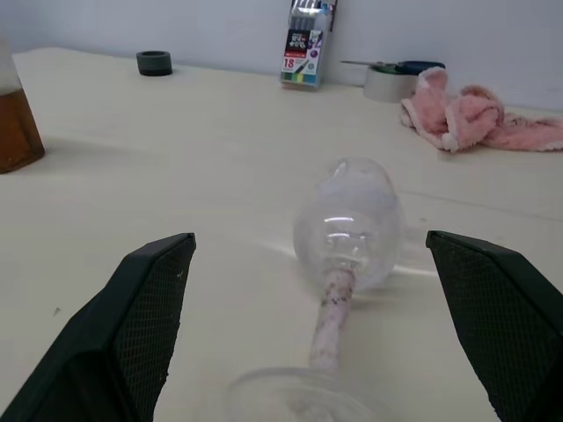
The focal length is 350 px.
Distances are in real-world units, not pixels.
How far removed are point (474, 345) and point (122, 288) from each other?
3.08 inches

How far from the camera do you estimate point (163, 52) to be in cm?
72.5

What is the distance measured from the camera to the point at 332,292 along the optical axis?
0.19m

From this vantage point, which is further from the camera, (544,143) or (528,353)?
(544,143)

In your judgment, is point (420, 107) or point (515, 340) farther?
point (420, 107)

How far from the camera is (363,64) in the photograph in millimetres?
691

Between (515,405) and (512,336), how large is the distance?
13 mm

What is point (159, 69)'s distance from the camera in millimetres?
702

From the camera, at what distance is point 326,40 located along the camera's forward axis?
690 mm

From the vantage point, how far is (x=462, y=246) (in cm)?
8.6

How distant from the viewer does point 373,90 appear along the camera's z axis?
63.8 centimetres

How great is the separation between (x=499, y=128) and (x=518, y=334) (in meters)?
0.50

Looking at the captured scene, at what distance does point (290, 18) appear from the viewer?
25.50 inches

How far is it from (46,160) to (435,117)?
1.640ft

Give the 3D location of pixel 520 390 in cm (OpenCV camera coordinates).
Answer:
(4.6, 3.4, 6.5)

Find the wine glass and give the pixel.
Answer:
[347, 228]

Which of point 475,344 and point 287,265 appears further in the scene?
point 287,265

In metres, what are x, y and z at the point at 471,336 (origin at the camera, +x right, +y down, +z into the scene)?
(0.046, 0.030, 0.081)
